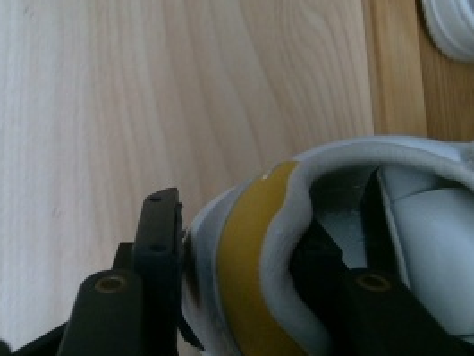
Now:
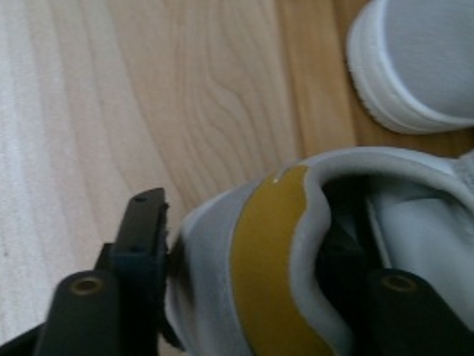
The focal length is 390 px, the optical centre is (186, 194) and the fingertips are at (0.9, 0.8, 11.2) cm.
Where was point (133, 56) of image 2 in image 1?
out of view
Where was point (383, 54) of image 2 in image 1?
out of view
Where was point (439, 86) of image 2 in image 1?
out of view
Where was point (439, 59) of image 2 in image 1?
out of view
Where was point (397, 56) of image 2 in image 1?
out of view
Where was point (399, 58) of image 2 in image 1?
out of view
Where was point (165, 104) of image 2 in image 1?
[266, 19]
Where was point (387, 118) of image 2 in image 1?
[450, 45]
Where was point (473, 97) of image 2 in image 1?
out of view
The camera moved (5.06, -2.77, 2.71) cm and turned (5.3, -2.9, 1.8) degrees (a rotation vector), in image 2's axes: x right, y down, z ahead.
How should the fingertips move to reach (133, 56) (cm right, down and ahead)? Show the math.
In image 1: out of view, so can't triangulate
Estimated depth ≈ 15.1 cm
Right of the camera = (x - centre x) · depth / focal length = (133 - 186) · 15.1 / 390 = -2.1 cm
Down from the camera = (y - centre y) · depth / focal length = (56 - 194) · 15.1 / 390 = -5.3 cm
Offset = (right, down, depth) - fingertips = (-2.1, -5.3, 15.1) - (0.9, 0.8, 11.2) = (-3.0, -6.1, 3.9) cm
Between the fingers? no
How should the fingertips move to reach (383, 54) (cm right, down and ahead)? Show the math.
In image 1: out of view, so can't triangulate
Estimated depth ≈ 13.6 cm
Right of the camera = (x - centre x) · depth / focal length = (383 - 186) · 13.6 / 390 = 6.9 cm
Down from the camera = (y - centre y) · depth / focal length = (54 - 194) · 13.6 / 390 = -4.9 cm
Offset = (right, down, depth) - fingertips = (6.9, -4.9, 13.6) - (0.9, 0.8, 11.2) = (6.0, -5.7, 2.4) cm
Between the fingers? no
